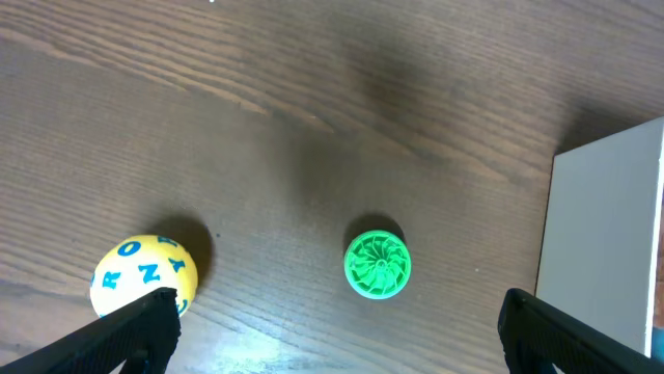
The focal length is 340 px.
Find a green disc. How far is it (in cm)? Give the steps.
Pixel: (377, 261)
Endpoints: (377, 231), (377, 298)
Size in the image = 298 - 231 = 67 px
Real size: about 5.1 cm
Distance from the camera = focal length * real size / size in the image = 340 * 5.1 / 67 = 25.9 cm
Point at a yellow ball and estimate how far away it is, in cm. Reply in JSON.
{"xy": [148, 264], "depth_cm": 21.6}
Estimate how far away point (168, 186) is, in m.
0.28
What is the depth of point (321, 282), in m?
0.28
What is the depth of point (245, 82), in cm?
30.2
